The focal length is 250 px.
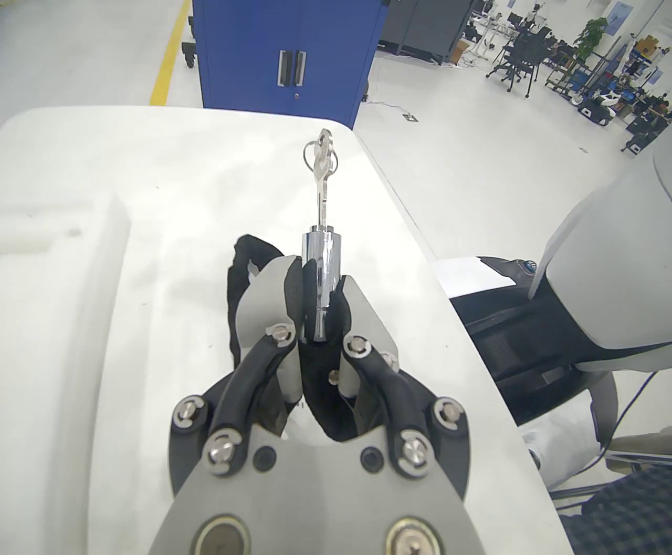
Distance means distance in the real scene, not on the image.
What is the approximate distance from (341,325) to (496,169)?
2.659 m

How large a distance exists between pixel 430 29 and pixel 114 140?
4.910 m

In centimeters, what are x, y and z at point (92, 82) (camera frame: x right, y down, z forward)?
(-158.4, -137.6, 155.3)

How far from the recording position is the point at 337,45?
32.97 inches

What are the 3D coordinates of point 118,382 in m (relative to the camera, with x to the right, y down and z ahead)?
(-0.163, 0.081, 0.193)

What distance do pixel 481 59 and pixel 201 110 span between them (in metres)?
6.823

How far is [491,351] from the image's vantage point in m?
0.633

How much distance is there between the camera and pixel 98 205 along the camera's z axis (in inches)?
9.52

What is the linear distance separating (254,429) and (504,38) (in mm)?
7719

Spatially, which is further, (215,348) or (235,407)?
(215,348)

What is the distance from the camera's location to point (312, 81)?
0.914 meters

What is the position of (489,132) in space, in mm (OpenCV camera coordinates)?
(1782, -1586, 2551)

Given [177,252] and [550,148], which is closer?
[177,252]

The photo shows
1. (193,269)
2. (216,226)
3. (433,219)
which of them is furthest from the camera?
(433,219)

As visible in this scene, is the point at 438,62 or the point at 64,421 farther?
the point at 438,62

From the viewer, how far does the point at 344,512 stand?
48 millimetres

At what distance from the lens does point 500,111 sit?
10.003ft

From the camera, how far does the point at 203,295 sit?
252 millimetres

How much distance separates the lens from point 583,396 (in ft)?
1.797

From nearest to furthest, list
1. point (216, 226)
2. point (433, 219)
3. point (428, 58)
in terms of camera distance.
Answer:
point (216, 226), point (433, 219), point (428, 58)

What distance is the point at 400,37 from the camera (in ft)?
10.986

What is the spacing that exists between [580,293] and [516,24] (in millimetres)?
6263

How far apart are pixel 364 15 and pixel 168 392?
1.160 meters
